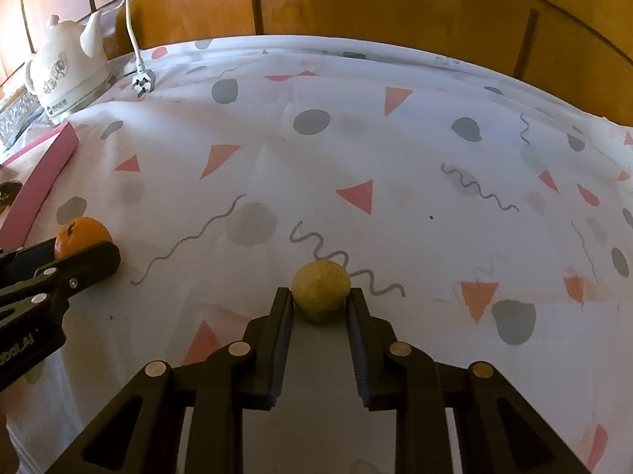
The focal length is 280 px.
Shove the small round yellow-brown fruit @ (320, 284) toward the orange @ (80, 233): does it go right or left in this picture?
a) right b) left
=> b
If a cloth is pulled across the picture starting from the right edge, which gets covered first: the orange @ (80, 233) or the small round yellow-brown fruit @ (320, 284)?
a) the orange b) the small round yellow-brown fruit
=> b
